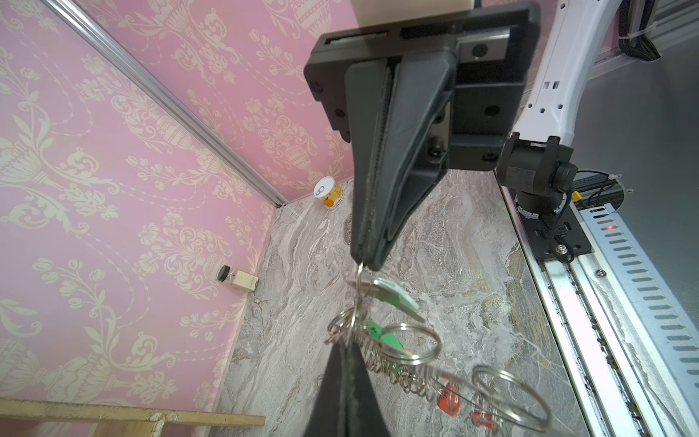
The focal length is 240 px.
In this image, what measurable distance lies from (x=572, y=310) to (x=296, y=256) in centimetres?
60.6

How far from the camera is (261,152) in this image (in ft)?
2.692

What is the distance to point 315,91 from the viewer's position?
0.131 metres

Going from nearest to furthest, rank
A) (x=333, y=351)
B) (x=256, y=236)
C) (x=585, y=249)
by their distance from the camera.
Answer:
(x=333, y=351) → (x=585, y=249) → (x=256, y=236)

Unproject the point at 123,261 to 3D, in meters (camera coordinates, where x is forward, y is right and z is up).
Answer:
(0.540, -0.490, -0.097)

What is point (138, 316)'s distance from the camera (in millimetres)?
539

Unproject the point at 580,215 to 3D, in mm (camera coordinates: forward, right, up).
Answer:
(396, 379, -2)

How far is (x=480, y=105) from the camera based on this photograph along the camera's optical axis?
116 mm

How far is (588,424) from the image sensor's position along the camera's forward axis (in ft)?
0.939

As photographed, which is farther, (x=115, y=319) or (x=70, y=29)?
(x=70, y=29)

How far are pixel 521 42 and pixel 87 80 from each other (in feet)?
2.734

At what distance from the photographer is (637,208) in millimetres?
361

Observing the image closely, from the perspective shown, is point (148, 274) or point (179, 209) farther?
point (179, 209)

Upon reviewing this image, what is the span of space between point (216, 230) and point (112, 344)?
329mm

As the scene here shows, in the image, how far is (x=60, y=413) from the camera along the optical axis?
28.9 cm

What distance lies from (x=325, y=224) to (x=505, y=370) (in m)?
0.512

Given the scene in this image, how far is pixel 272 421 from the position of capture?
19.56 inches

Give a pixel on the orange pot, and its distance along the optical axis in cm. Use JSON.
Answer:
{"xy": [328, 193], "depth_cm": 70.9}

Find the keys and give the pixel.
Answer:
(393,297)
